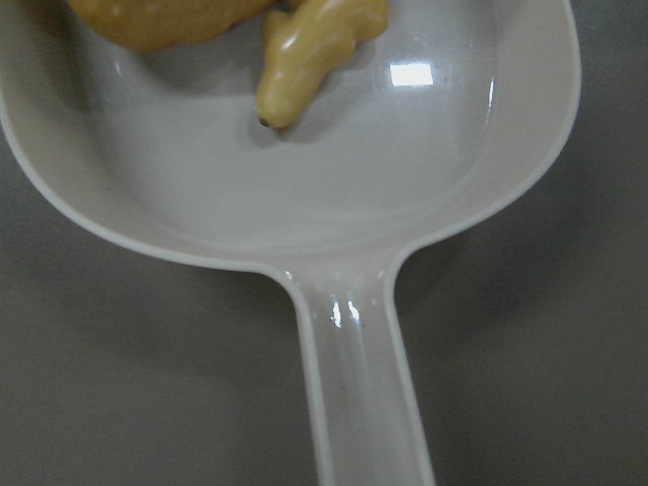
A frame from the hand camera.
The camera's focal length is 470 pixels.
Q1. Can you tell how far pixel column 614, row 139 is from the camera?
a) 24 mm
b) 52 mm
c) 110 mm
d) 233 mm
A1. d) 233 mm

Q2. From the camera's point of view, is pixel column 398, row 366 or pixel column 323, row 162 farther away?
a) pixel column 323, row 162
b) pixel column 398, row 366
A2. a) pixel column 323, row 162

Q3. Depth of pixel column 311, row 229 from the viewer?
a) 211 mm
b) 132 mm
c) 338 mm
A3. a) 211 mm

Q4. How far back from the lens is pixel column 199, row 221?
a) 209 mm
b) 149 mm
c) 106 mm
d) 76 mm
A4. a) 209 mm

